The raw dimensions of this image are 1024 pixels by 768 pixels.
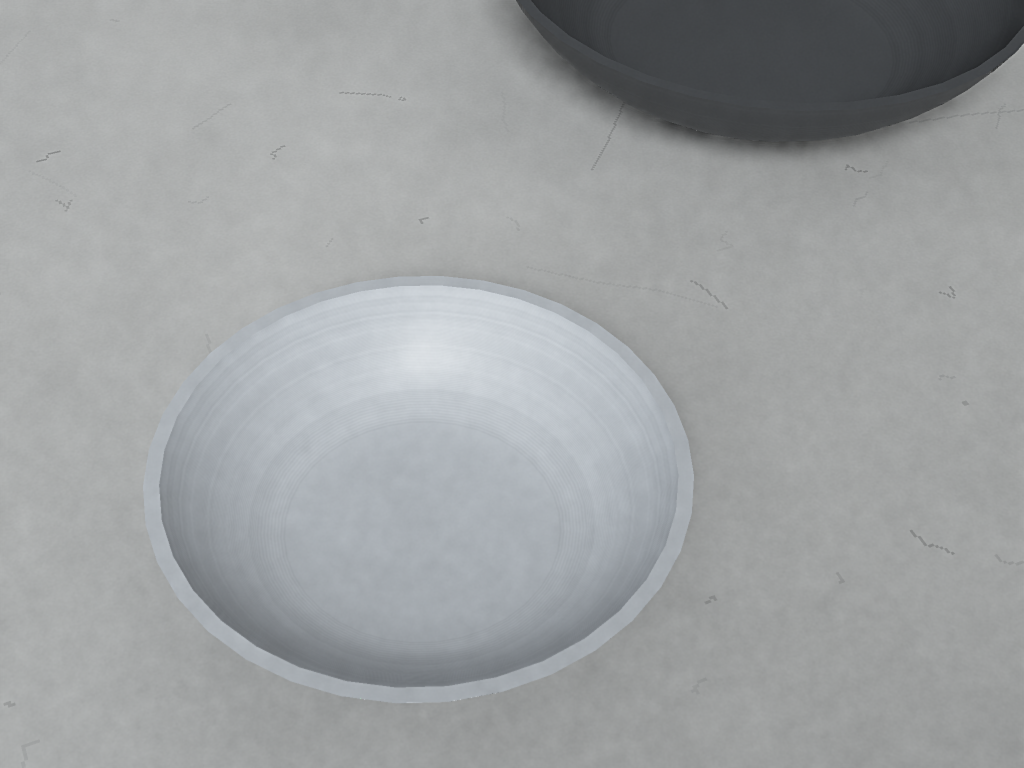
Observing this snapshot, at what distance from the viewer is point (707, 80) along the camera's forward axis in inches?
15.89

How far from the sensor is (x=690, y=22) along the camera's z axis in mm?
423

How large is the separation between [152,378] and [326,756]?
10.4 centimetres

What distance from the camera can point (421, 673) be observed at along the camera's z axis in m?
0.268

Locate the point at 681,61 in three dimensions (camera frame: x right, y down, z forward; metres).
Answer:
(0.047, -0.090, 0.409)

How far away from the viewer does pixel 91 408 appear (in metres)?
0.322

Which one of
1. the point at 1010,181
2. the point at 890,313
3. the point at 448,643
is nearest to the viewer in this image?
the point at 448,643

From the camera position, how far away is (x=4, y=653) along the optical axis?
0.279m

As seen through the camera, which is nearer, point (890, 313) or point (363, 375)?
point (363, 375)

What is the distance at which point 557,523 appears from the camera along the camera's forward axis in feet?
0.980

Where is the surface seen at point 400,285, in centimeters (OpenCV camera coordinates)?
(-2.4, -2.1, 31.6)

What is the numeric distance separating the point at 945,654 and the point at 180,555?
0.483 feet

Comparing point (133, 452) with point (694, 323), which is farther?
point (694, 323)

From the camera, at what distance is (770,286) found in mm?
354

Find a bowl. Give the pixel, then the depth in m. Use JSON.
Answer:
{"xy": [418, 489], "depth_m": 0.304}

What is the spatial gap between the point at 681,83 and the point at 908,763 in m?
0.204

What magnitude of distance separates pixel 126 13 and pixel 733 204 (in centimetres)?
18.7

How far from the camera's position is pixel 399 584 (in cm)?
28.8
